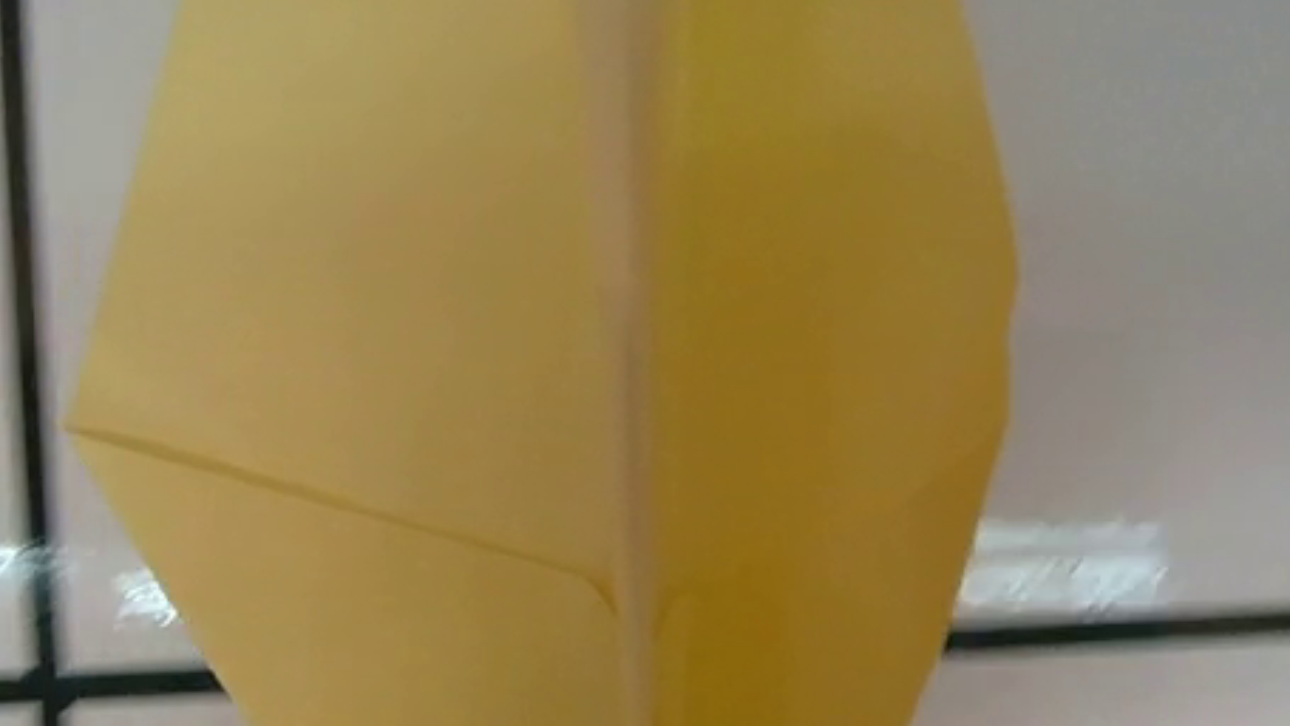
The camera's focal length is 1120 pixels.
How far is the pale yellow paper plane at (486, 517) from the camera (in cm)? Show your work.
Actual span ≈ 10.1 cm
Endpoints: (130, 532), (980, 497)
Span in the image = √((980 - 130)² + (532 - 497)²) = 851 px
Depth = focal length · actual span / span in the image = 1120 · 10.1 / 851 = 13.3 cm
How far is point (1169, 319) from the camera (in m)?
0.137
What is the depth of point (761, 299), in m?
0.126
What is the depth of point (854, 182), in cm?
12.5
